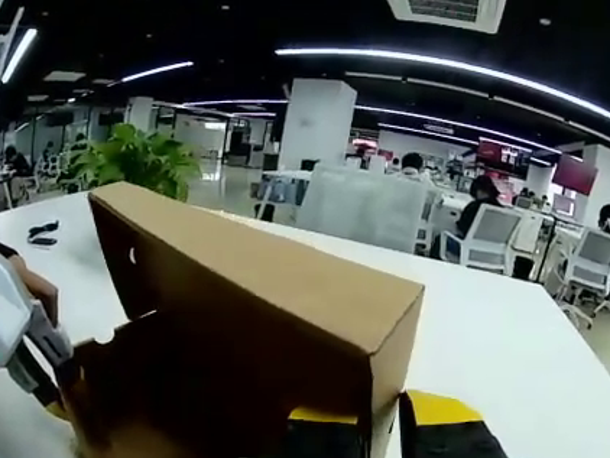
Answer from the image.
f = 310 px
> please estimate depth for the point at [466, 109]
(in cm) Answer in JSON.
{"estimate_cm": 461}
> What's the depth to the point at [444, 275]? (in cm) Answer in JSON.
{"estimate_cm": 80}
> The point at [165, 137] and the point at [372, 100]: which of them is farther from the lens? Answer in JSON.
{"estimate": "point at [372, 100]"}
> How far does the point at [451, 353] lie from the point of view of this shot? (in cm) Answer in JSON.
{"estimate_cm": 44}
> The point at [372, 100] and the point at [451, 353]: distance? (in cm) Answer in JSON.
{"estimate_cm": 546}
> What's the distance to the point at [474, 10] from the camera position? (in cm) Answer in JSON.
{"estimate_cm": 172}
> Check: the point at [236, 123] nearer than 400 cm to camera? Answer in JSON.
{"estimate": false}
